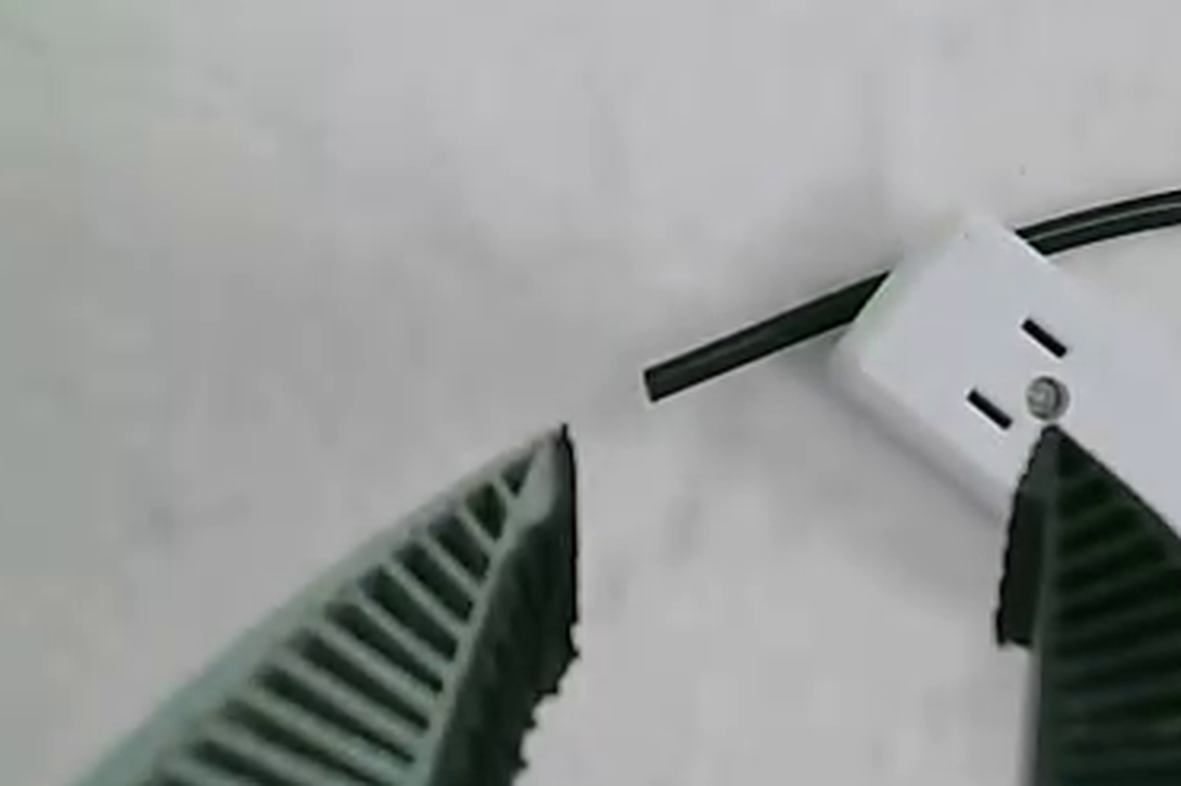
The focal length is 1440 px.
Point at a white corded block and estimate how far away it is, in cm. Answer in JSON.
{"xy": [982, 348], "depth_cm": 17.5}
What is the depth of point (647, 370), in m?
0.184
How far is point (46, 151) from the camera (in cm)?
19.4
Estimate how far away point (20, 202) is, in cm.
19.3
